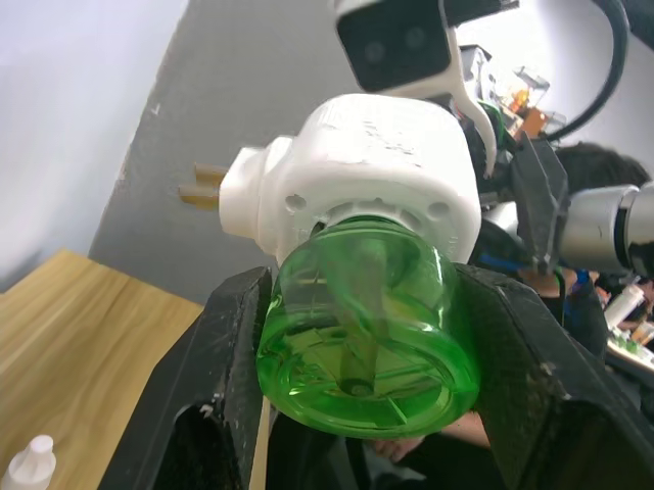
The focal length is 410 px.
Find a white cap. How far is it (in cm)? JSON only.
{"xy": [31, 470], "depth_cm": 25.3}
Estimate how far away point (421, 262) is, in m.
0.08
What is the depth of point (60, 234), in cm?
56.3
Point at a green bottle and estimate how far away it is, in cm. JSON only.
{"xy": [364, 356], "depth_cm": 7.3}
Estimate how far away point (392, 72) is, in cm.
16.6
